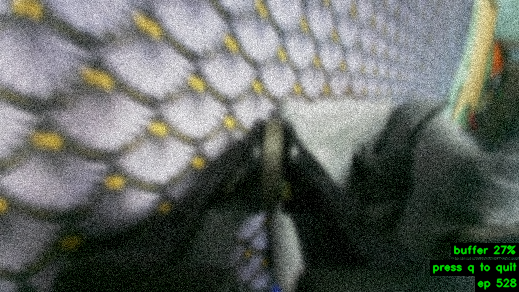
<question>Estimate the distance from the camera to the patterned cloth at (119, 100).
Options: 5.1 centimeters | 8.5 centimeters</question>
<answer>8.5 centimeters</answer>
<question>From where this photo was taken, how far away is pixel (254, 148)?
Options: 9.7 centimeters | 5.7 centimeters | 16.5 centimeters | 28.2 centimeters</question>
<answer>9.7 centimeters</answer>
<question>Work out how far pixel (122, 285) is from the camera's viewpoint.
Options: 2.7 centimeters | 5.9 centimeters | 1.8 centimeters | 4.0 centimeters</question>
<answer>4.0 centimeters</answer>
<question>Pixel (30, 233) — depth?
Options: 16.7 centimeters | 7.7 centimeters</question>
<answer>7.7 centimeters</answer>
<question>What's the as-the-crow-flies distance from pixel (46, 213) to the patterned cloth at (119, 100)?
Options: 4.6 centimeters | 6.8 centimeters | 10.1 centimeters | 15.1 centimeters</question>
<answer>4.6 centimeters</answer>
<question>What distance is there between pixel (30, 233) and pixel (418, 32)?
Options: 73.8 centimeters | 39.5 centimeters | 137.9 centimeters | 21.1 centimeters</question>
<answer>39.5 centimeters</answer>
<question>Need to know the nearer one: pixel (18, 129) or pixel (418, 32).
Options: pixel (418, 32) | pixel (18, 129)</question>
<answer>pixel (18, 129)</answer>
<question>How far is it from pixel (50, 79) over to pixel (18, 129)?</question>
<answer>1.7 centimeters.</answer>
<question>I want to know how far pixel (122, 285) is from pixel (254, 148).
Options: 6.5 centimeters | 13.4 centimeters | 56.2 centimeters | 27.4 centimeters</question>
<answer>6.5 centimeters</answer>
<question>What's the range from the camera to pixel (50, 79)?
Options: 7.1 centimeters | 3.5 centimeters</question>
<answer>7.1 centimeters</answer>
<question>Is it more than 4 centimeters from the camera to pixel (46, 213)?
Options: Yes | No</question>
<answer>Yes</answer>
